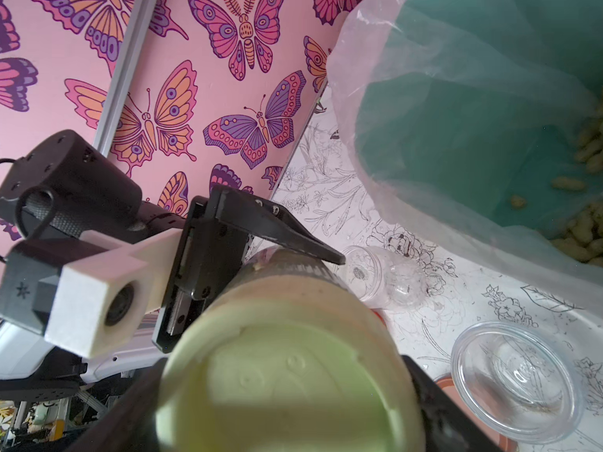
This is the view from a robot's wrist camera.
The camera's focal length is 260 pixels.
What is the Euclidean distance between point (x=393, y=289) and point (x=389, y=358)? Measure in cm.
37.1
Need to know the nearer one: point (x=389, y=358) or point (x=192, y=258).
point (x=389, y=358)
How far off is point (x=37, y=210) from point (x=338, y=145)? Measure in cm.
50.7
